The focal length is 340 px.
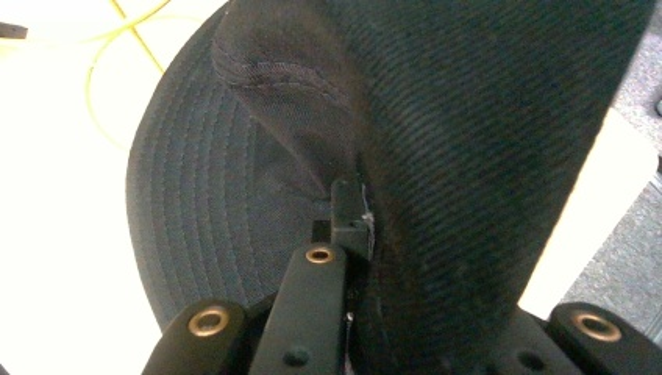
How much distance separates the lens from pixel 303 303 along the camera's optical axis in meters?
0.065

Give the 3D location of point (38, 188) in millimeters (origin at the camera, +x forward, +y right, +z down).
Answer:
(310, -269, 1)

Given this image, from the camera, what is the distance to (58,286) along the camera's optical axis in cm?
29.7

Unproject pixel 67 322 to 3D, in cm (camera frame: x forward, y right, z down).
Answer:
(29.2, -22.8, 11.8)

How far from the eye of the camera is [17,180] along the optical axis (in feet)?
1.016

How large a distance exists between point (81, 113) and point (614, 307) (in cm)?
140.0

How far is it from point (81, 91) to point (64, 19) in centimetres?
8.1

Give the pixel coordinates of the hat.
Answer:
(476, 133)

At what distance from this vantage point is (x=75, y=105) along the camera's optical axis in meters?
0.328

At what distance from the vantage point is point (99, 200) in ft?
1.029

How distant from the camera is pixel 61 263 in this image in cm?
30.1

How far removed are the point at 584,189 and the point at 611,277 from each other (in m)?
0.954

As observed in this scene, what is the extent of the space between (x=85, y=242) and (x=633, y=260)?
4.669 ft

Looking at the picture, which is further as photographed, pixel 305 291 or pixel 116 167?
pixel 116 167

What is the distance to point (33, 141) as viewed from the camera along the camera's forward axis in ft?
1.041

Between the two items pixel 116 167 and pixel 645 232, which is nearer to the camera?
pixel 116 167

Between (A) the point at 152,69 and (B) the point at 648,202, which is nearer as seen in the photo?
(A) the point at 152,69

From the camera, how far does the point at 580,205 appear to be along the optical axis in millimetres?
367
